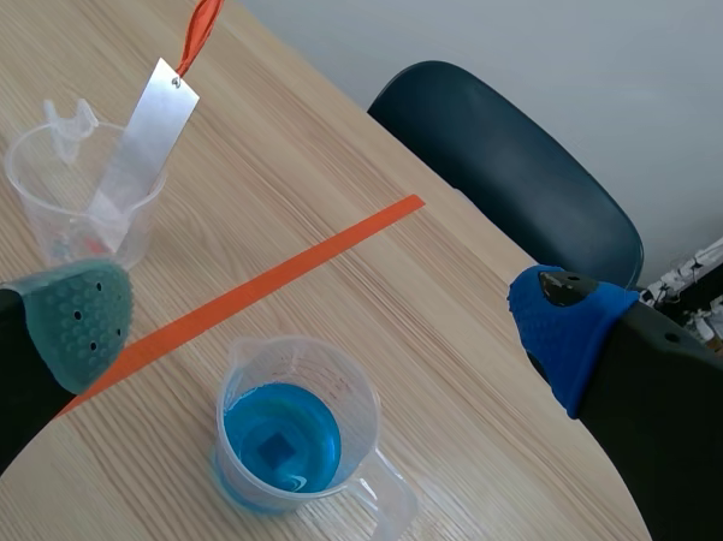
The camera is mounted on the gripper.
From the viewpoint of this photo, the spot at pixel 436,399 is 15.9 in away.
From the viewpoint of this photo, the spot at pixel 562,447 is 16.5 in away.
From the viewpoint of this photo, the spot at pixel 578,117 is 50.4 in away.
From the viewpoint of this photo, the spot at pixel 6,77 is 17.6 in away.
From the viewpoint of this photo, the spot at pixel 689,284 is 61.9 in away.
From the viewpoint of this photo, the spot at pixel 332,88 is 25.5 in away.
